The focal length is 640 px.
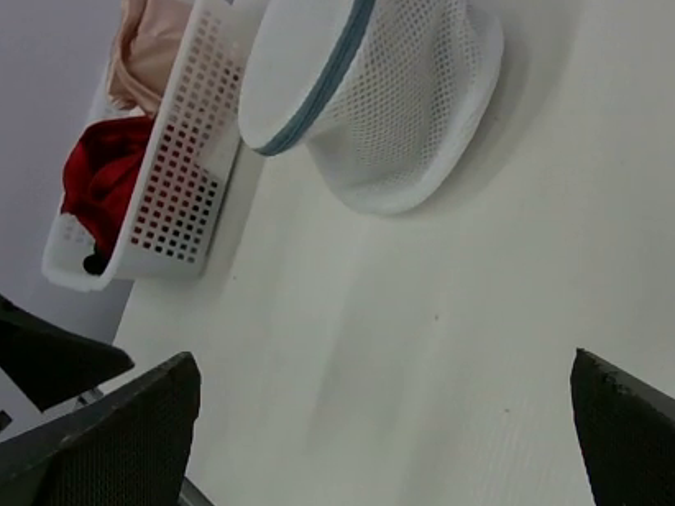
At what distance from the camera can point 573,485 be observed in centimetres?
29.9

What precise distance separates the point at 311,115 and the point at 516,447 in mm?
217

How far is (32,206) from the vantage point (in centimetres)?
82.8

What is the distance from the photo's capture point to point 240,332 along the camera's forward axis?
0.595 m

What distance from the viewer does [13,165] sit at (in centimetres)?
81.2

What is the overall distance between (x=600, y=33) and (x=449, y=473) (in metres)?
0.271

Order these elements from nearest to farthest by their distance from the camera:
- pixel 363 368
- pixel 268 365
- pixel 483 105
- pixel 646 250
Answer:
pixel 646 250
pixel 483 105
pixel 363 368
pixel 268 365

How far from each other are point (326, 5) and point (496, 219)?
0.534 feet

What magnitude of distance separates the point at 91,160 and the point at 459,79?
16.80 inches

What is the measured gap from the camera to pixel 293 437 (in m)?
0.487

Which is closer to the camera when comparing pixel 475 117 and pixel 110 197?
pixel 475 117

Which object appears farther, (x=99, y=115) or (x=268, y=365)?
(x=99, y=115)

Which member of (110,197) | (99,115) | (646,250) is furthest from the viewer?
(99,115)

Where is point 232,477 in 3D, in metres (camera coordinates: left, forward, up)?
(0.087, 0.537, -0.187)

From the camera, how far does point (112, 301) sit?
2.920 feet

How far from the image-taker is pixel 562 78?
0.380 m

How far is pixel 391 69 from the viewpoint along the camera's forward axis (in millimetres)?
365

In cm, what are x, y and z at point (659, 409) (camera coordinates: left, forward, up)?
(-5.3, 10.0, -2.6)

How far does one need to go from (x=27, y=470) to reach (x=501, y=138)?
1.206ft

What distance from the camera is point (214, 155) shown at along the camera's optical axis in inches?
27.09

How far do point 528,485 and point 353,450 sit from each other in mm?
141

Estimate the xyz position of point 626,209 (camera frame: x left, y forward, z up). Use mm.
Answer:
(-149, 321, 23)

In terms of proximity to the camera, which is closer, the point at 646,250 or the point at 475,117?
the point at 646,250
